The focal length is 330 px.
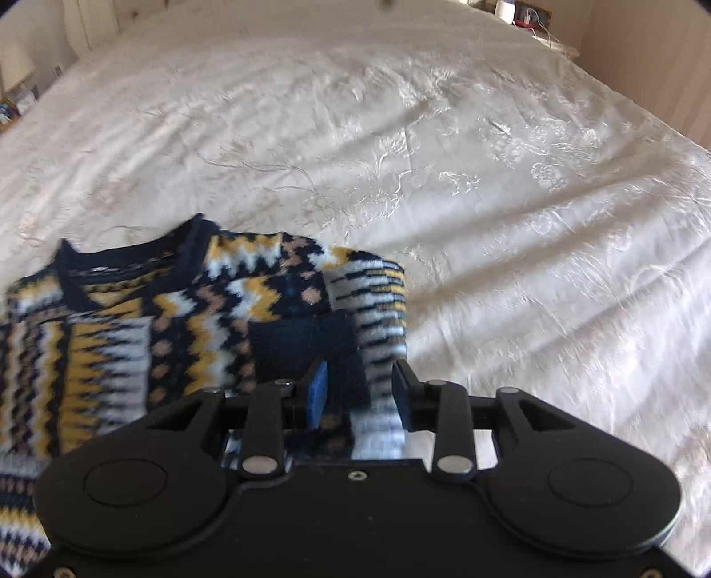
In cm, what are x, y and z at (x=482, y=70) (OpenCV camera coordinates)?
(24.2, -42.9, 51.5)

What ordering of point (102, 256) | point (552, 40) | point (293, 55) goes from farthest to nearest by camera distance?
point (552, 40)
point (293, 55)
point (102, 256)

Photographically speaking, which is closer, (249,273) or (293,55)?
(249,273)

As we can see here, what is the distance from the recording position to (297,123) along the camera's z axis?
371mm

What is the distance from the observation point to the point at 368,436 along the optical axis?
0.549 feet

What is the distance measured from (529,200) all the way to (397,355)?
225mm

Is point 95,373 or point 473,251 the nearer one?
point 95,373

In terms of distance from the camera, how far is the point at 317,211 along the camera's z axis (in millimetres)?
284

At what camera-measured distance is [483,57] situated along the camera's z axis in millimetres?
562

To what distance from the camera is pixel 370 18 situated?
26.67 inches

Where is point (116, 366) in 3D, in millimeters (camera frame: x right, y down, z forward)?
(-174, 55, 186)

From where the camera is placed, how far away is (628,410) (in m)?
0.174

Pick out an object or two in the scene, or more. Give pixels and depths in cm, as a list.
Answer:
- plain navy cuff (307, 347): 20.1 cm

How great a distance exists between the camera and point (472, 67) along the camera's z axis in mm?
518

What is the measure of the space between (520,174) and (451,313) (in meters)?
0.213

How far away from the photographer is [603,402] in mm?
180

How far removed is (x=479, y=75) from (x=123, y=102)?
703 mm

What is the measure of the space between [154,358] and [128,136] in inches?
16.14
